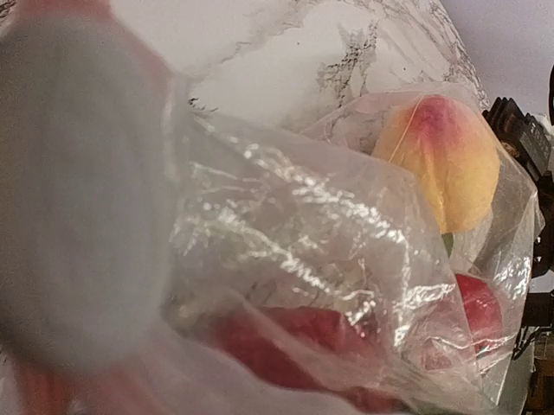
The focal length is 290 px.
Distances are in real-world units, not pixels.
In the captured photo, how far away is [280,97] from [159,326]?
0.118m

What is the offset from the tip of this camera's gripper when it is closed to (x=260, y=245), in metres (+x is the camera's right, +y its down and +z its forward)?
(-0.010, -0.039, 0.029)

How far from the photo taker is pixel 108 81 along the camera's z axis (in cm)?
9.3

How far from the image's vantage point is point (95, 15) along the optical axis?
8.9 cm

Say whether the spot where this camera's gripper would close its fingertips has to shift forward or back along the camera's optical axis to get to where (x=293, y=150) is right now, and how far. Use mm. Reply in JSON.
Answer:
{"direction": "forward", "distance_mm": 44}

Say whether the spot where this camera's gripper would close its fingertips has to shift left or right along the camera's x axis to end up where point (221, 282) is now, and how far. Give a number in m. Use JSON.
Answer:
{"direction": "left", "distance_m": 0.025}

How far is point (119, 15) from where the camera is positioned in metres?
0.096

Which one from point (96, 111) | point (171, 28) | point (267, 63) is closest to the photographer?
point (96, 111)

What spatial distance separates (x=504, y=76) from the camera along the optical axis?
40.8cm

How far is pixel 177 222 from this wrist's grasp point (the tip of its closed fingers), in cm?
6.5

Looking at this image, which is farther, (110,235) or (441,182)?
(441,182)

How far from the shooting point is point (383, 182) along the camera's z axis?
0.128 m

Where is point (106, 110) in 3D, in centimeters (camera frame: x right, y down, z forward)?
(-6.7, -3.9, 9.2)

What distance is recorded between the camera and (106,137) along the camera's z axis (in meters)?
0.092

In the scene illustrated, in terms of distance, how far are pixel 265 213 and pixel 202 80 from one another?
0.214 feet

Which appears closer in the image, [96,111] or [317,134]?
[96,111]

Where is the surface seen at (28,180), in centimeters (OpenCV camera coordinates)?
(-8.8, -1.1, 7.4)

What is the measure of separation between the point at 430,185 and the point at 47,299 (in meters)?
0.164

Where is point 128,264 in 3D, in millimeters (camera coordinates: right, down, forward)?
(-55, 18, 93)

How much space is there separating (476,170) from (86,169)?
0.556 ft

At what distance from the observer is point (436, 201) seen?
4.95 inches

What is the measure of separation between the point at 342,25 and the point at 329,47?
1.42 inches

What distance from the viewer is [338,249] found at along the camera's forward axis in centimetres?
13.1

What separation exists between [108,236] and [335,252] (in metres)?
0.095

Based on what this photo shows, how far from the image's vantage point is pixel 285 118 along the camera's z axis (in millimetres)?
140

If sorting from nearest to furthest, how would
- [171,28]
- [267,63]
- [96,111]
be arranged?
[96,111] < [171,28] < [267,63]

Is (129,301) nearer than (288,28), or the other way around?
(129,301)
